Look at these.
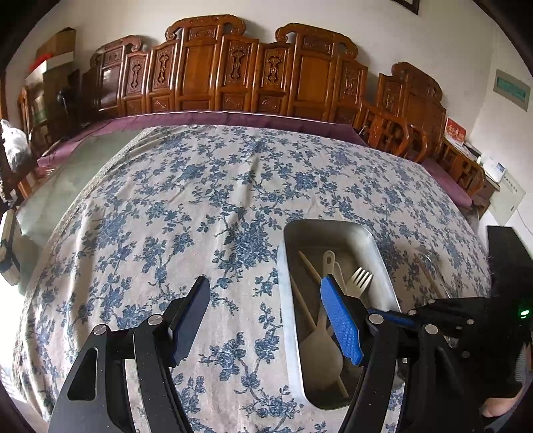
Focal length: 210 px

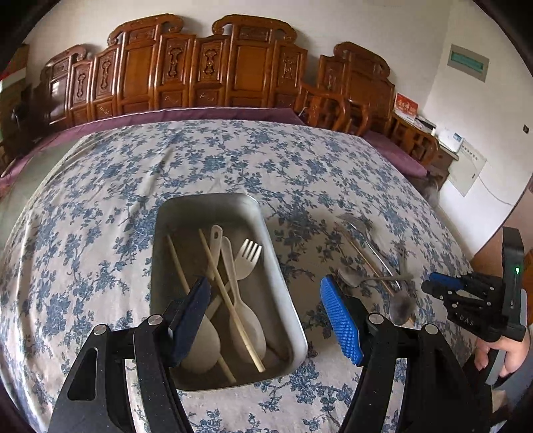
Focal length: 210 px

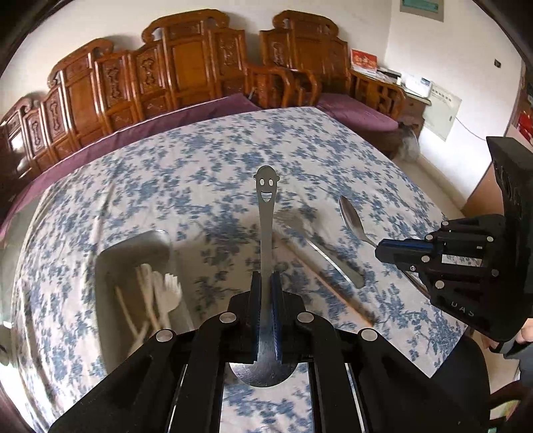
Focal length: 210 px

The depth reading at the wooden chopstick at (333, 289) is 24.8cm.
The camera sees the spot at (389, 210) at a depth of 34.1cm.
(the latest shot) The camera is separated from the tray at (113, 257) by 22.6cm.
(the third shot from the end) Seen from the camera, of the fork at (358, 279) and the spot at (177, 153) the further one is the spot at (177, 153).
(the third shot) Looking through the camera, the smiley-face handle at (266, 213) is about 15.1cm away.
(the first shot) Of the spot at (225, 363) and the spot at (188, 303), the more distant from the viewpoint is the spot at (225, 363).
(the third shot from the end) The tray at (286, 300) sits 18.8cm from the camera.
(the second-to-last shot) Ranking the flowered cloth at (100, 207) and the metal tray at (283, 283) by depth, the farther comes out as the flowered cloth.
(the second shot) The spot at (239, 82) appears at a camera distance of 99.6cm.
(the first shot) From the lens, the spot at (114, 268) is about 21.9cm away.
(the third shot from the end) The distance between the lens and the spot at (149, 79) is 91.0cm.
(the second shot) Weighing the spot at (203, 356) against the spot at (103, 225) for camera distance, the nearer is the spot at (203, 356).
